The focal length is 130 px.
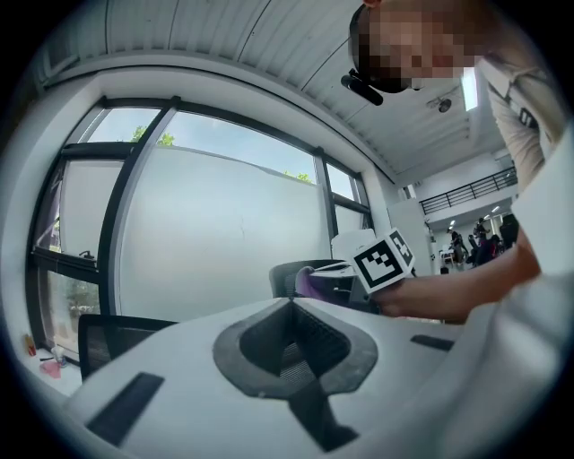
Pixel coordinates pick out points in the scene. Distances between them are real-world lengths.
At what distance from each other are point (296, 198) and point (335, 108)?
1.298 meters

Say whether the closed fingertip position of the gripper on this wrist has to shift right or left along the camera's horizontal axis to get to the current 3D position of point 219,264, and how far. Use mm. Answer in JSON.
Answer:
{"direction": "left", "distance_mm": 462}

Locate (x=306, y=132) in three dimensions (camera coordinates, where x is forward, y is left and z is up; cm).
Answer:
(136.0, -20.7, 112.0)

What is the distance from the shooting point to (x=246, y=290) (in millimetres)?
868

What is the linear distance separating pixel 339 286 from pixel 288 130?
1656 mm

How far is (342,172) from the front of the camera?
77.20 inches

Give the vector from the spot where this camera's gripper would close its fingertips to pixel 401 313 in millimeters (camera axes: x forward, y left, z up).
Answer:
(36, -160, -72)

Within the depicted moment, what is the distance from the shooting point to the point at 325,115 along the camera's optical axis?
122.4 cm

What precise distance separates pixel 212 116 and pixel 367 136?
2077 mm

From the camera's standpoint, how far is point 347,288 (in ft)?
0.700

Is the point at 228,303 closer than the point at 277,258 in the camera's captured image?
Yes

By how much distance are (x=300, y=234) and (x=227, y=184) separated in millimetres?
745

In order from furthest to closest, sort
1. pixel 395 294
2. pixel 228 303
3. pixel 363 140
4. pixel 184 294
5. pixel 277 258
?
pixel 363 140
pixel 277 258
pixel 228 303
pixel 184 294
pixel 395 294

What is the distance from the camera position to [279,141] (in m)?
1.398

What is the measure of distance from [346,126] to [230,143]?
56.57 inches

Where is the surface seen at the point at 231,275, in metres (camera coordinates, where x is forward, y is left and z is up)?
(0.844, 0.380, -0.315)

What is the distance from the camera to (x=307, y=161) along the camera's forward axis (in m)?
1.560

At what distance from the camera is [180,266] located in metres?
0.691

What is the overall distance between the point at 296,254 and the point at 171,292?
949 mm

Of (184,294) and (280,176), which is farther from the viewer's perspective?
(280,176)

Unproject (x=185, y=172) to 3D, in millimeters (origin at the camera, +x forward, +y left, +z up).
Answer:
(802, 749, 411)

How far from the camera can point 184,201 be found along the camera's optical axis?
77.3 centimetres

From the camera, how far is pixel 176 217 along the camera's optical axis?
2.392ft

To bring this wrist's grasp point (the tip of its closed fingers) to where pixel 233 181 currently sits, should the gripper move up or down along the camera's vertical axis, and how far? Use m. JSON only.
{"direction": "up", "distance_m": 0.427}

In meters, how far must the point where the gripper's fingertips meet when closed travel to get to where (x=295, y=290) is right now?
0.190

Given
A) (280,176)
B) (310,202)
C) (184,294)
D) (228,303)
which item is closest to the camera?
(184,294)

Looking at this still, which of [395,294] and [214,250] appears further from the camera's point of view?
[214,250]
